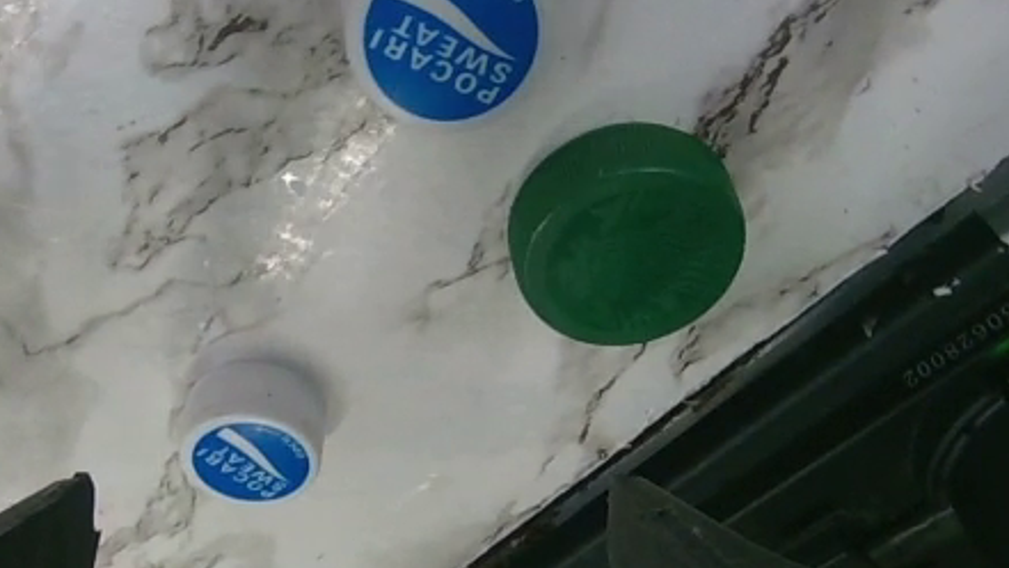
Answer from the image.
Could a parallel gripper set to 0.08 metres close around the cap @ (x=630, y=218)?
Yes
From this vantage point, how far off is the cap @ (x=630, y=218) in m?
I'd say 0.149 metres.
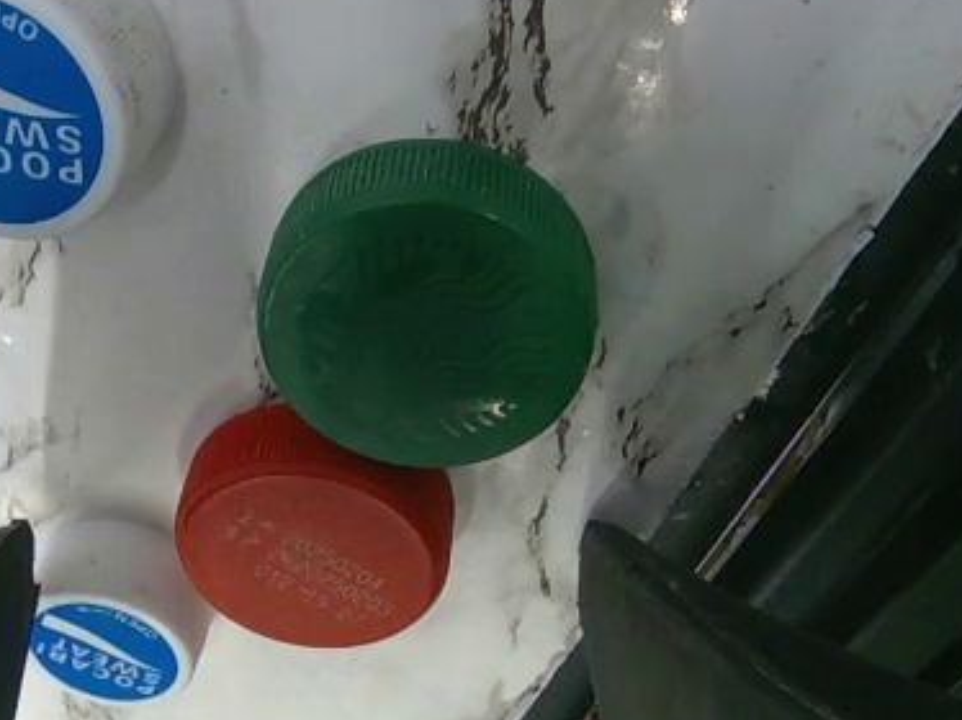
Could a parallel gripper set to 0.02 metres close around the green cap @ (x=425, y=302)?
No
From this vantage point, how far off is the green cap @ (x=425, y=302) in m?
I'd say 0.113 metres.
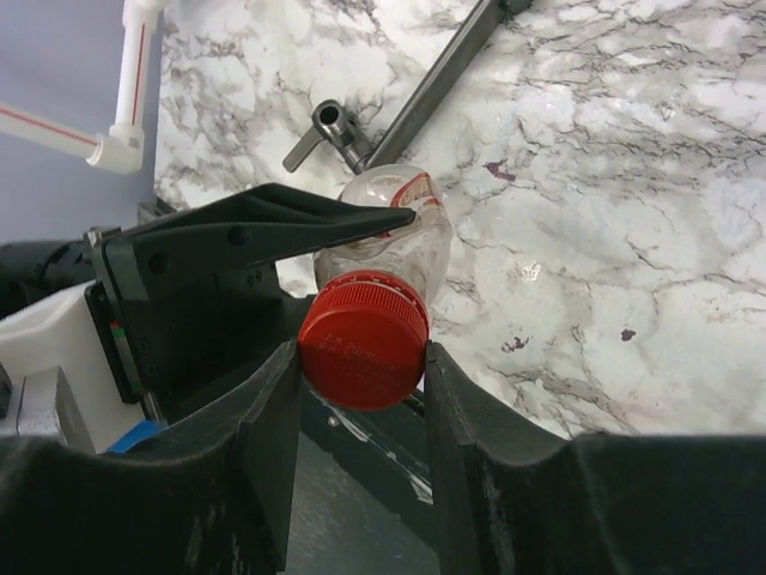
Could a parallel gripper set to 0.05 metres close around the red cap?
Yes
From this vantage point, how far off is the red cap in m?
I'd say 0.135 metres.
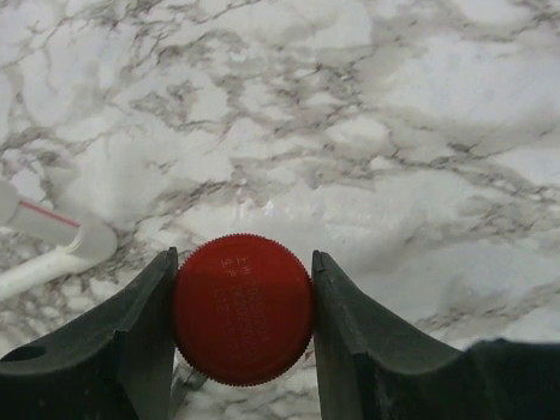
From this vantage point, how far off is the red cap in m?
I'd say 0.121 metres.
